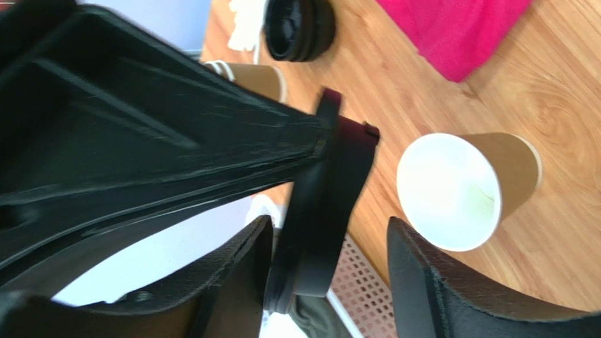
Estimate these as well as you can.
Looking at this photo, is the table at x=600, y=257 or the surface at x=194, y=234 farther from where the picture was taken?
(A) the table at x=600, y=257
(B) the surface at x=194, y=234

(B) the surface at x=194, y=234

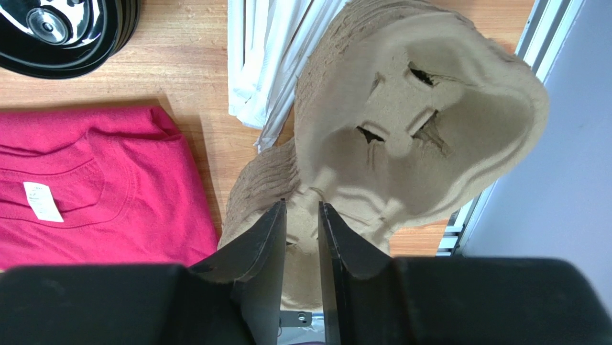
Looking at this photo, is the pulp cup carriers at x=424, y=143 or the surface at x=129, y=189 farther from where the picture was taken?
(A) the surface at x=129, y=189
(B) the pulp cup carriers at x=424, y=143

(A) the surface at x=129, y=189

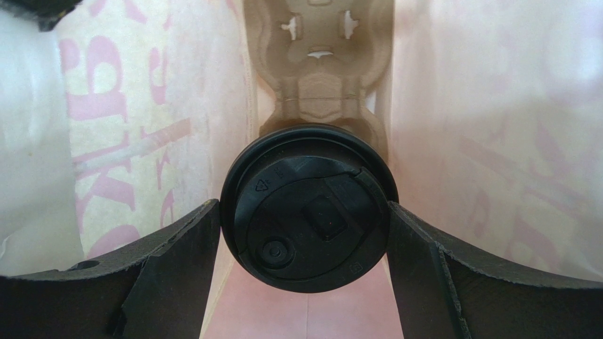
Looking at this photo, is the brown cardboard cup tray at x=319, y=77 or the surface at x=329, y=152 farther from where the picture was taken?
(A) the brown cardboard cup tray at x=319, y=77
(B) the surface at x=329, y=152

(A) the brown cardboard cup tray at x=319, y=77

